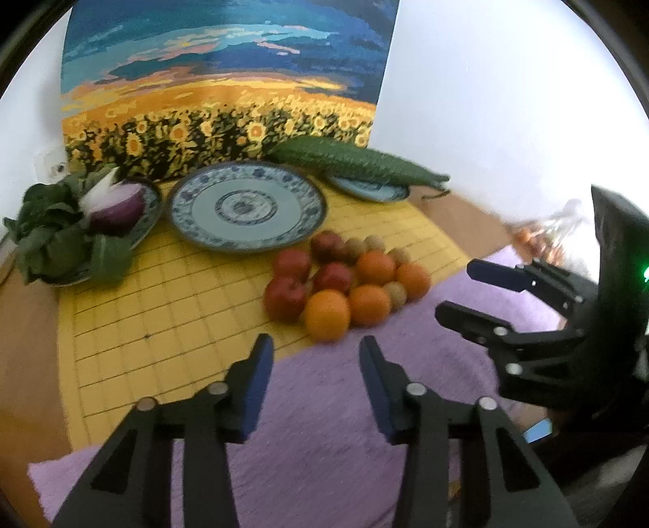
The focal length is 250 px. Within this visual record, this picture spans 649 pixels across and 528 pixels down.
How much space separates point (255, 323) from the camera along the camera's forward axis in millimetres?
178

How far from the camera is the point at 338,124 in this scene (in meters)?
0.357

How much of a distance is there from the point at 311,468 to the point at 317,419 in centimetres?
3.3

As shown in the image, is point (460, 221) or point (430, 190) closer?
point (460, 221)

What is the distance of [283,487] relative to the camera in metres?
0.102

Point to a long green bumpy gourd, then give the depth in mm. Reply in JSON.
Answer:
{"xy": [357, 165], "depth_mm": 311}

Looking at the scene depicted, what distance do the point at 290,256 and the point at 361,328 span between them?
7.8cm

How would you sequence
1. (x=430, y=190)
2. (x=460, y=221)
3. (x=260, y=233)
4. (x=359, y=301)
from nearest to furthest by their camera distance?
1. (x=359, y=301)
2. (x=260, y=233)
3. (x=460, y=221)
4. (x=430, y=190)

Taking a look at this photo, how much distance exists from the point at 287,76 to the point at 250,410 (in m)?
0.375

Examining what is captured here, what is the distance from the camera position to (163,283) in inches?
7.10

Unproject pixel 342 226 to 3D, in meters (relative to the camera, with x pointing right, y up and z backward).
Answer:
(0.034, 0.058, -0.277)

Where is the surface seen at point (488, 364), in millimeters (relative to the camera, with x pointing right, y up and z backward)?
(165, -82, -180)

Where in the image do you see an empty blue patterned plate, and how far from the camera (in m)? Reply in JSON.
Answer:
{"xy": [248, 211], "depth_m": 0.253}

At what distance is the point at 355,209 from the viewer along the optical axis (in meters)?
0.308

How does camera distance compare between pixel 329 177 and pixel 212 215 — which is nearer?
pixel 212 215

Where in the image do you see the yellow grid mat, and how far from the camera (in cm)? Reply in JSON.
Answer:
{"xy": [170, 309], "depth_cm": 16.8}

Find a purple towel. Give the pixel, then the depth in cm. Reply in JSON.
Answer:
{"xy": [325, 447], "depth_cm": 12.2}

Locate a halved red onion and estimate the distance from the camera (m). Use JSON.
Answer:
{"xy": [118, 203], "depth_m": 0.155}

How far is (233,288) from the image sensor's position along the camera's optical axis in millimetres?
193

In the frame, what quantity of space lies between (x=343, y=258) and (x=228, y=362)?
13.0 centimetres

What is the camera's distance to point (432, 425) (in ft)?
0.181

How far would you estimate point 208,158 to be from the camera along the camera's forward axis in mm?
297
